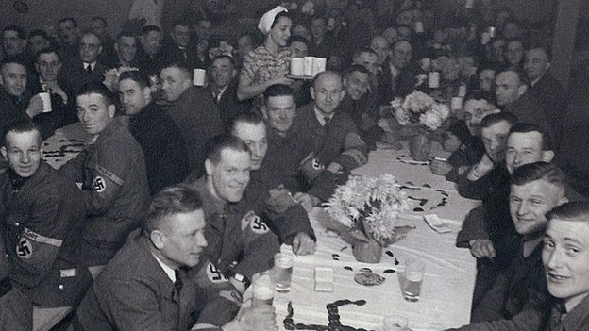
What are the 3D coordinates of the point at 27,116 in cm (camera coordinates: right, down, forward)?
(-241, -44, 575)

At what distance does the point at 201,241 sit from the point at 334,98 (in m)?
3.01

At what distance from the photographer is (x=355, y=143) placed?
18.2 feet

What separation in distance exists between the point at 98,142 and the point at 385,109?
407 centimetres

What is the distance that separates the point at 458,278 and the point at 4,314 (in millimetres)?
2242

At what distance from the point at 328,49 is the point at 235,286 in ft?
23.6

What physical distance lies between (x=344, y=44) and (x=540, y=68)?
3.96m

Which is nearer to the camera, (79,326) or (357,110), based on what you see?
(79,326)

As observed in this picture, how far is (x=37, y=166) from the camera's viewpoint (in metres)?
3.80

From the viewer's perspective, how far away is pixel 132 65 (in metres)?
8.30

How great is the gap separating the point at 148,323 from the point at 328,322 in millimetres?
765

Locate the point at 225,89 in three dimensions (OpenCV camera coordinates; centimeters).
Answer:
(-73, -80, 666)

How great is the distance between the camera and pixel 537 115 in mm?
5828

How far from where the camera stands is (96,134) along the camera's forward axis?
4605 millimetres

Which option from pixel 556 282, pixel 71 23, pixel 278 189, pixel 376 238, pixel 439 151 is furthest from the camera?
pixel 71 23

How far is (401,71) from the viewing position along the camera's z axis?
328 inches

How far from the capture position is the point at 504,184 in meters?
4.40

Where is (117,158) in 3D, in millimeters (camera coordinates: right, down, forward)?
(-1132, -42, 4066)

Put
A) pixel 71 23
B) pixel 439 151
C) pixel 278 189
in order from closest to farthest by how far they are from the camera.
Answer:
pixel 278 189, pixel 439 151, pixel 71 23

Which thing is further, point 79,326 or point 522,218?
point 522,218

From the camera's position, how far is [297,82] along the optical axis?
21.6ft

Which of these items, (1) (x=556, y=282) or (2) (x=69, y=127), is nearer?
(1) (x=556, y=282)

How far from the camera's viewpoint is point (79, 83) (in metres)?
7.68
